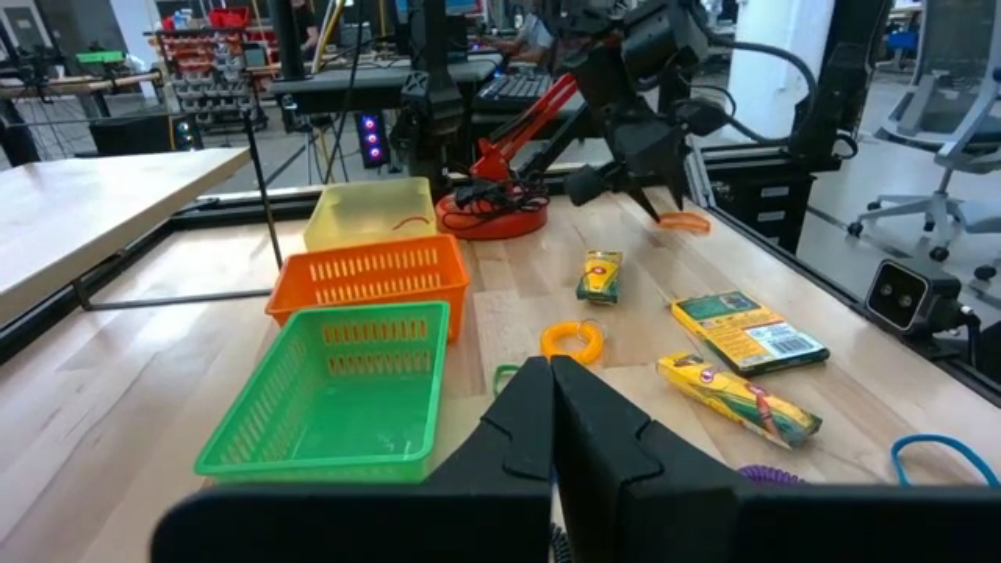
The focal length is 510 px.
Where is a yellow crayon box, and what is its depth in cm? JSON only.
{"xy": [717, 388], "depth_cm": 31.7}
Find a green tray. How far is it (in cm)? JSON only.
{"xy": [332, 416], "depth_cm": 34.5}
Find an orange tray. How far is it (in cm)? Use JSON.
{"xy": [401, 271], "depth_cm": 47.8}
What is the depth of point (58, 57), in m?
3.60
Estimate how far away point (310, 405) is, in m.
0.35
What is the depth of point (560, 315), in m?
0.45
